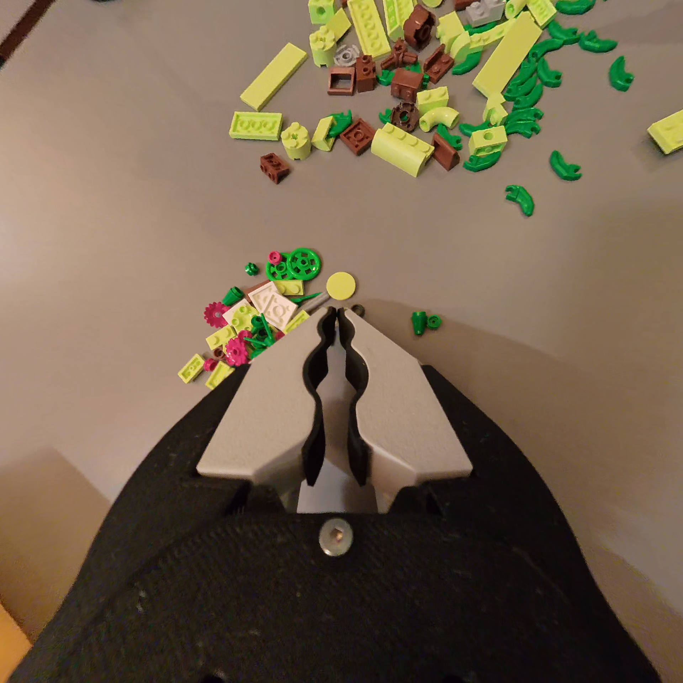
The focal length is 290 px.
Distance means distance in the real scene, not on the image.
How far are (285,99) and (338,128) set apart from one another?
1.91 inches

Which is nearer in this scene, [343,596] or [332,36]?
[343,596]

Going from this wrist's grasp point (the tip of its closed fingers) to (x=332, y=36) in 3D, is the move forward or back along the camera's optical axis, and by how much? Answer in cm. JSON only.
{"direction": "forward", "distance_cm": 2.1}

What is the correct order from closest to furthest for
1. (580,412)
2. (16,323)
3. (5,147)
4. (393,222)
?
1. (580,412)
2. (393,222)
3. (16,323)
4. (5,147)

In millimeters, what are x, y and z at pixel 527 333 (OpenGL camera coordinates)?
(93, 4, -143)

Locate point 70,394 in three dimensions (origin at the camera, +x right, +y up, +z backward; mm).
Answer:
(-166, -33, -176)

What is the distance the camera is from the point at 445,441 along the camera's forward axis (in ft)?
0.234

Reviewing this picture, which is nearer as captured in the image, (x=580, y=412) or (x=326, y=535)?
(x=326, y=535)

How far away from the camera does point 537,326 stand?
0.142 m

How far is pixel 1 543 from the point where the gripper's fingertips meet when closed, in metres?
0.239

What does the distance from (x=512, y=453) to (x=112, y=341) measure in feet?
0.702

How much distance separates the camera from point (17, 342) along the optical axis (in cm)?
18.7

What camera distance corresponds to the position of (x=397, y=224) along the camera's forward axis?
0.530 feet

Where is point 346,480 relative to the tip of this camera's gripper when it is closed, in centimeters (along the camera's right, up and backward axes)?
(0.3, -8.5, 0.8)

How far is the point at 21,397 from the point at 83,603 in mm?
210

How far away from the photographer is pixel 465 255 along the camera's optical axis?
153mm

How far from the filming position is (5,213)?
20.6 centimetres

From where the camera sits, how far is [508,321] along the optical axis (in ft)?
0.476

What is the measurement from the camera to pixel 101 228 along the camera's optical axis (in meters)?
0.191

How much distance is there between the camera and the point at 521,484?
0.062m

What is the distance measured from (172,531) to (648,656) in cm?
19.3

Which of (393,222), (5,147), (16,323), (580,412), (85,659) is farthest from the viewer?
(5,147)

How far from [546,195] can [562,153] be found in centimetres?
2.5

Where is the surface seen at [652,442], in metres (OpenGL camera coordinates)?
(0.139, -0.045, -0.128)

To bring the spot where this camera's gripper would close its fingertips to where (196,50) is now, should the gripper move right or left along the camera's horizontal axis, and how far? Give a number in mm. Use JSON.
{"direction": "left", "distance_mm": 102}

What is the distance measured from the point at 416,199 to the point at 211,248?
12.5 centimetres

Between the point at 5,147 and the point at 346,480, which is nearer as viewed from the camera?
the point at 346,480
